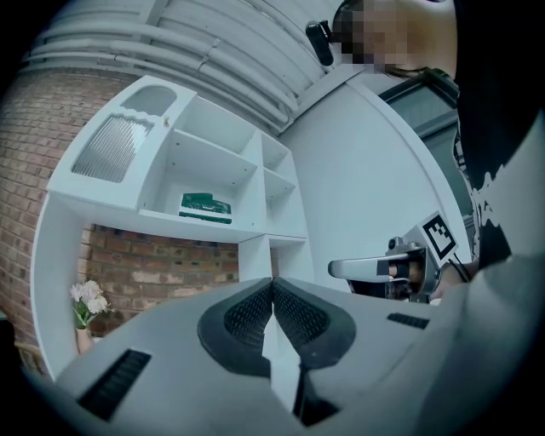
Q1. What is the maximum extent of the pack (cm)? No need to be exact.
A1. 15

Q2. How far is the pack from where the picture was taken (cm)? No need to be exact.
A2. 36

